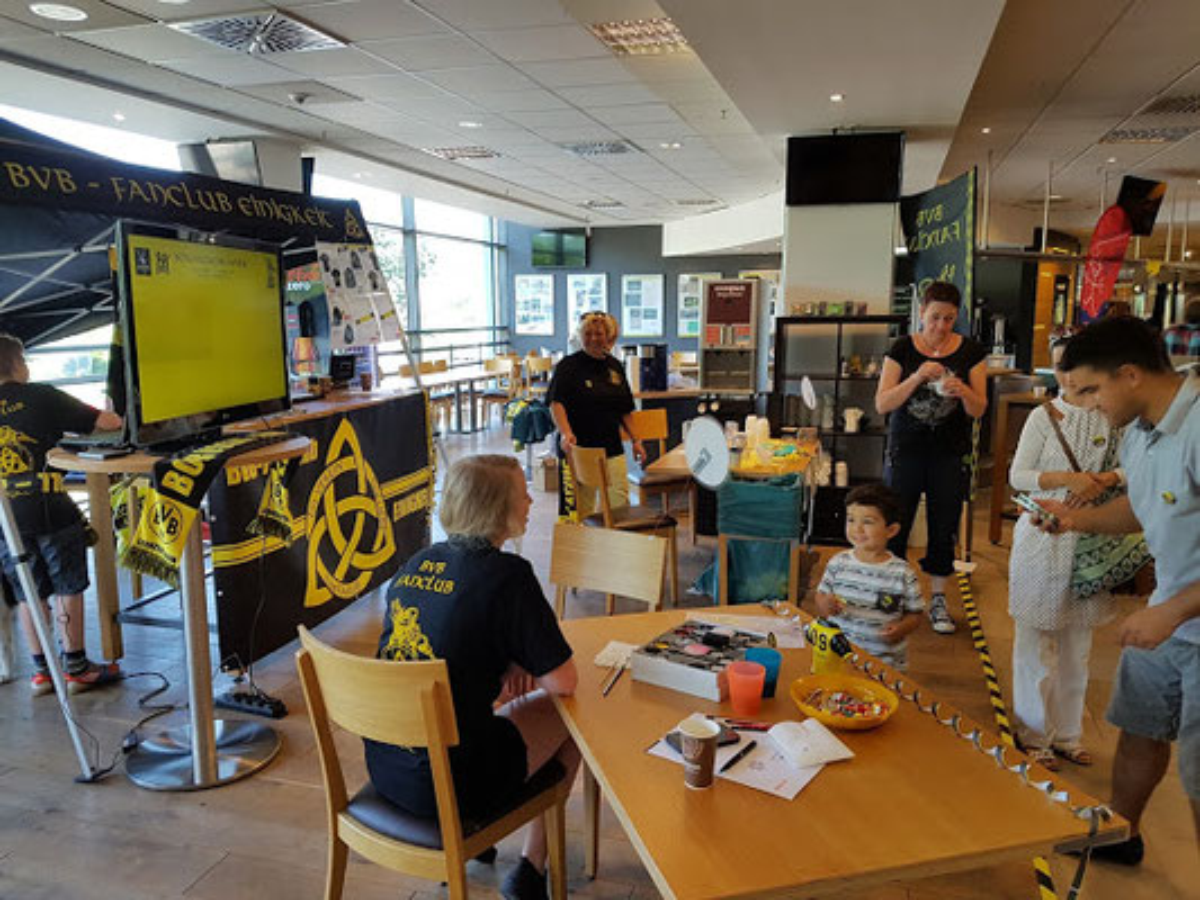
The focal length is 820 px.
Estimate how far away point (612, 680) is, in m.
1.831
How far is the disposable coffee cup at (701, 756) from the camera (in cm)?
139.6
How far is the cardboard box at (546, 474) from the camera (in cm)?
717.4
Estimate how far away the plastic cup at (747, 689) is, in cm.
167.4
